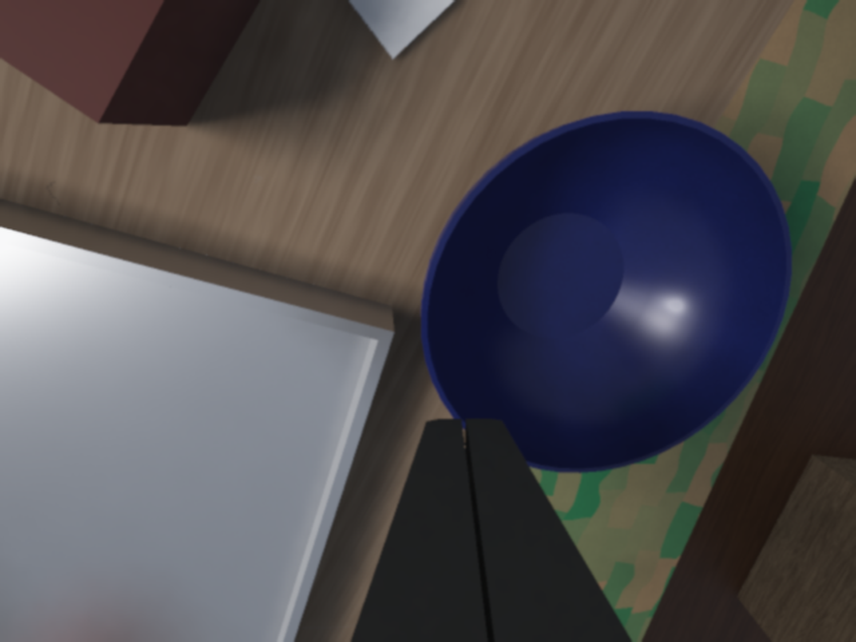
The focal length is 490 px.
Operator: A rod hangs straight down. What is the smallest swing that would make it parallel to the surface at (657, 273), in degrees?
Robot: 52°.
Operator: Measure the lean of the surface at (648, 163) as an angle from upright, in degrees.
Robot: 40°.
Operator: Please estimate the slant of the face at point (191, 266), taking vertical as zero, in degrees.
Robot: 0°.
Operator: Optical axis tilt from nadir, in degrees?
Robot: 22°.
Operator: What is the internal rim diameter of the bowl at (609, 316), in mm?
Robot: 92 millimeters.
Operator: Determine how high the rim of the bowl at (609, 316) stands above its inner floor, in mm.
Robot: 34 millimeters.
